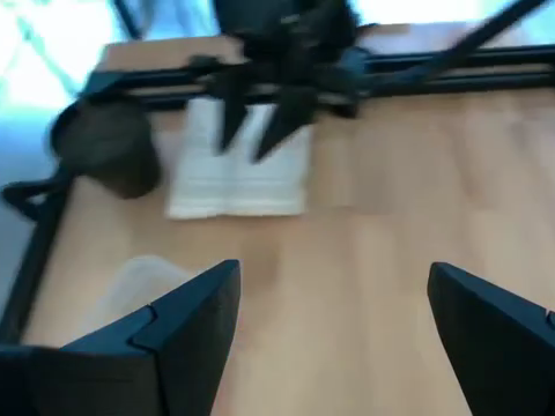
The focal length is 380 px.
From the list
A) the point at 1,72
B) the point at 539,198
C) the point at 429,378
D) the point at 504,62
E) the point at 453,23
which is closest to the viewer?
the point at 429,378

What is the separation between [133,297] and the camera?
0.446 meters

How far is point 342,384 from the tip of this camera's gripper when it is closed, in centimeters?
30.8

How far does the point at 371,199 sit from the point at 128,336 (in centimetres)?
42.9

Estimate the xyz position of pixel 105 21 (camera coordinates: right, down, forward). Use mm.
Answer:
(-951, -1040, 2147)

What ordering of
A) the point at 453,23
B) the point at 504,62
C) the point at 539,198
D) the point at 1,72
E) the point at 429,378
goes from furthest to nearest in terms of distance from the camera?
the point at 1,72
the point at 453,23
the point at 504,62
the point at 539,198
the point at 429,378

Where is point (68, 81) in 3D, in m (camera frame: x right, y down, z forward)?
(-1.028, -0.626, 1.918)

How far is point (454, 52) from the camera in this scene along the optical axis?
0.498 meters

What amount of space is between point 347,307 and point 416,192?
0.573 ft

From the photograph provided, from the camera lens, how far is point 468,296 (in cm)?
8.1

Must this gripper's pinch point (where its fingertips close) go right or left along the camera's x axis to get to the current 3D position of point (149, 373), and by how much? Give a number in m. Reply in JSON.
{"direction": "left", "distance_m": 0.037}

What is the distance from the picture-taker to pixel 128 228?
1.603 feet

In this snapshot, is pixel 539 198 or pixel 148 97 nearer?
pixel 539 198

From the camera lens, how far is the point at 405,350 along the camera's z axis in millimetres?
376

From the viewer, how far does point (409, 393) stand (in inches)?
14.03

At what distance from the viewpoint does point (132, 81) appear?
583 millimetres

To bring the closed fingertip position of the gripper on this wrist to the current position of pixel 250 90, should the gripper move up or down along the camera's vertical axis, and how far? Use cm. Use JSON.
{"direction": "up", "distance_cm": 14.0}

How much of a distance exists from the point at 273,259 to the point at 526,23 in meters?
0.556

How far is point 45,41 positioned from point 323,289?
234.6cm

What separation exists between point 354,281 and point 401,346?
0.083 m

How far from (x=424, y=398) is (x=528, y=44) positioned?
20.91 inches

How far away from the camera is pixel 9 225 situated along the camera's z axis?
60.08 inches

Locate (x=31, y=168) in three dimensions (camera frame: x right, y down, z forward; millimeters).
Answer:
(-1045, -170, 1661)

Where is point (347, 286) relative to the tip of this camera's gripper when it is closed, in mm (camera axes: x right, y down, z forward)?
(61, 68, 307)

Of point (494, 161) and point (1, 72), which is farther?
point (1, 72)

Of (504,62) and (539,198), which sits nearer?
(539,198)

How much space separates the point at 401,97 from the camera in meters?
0.545
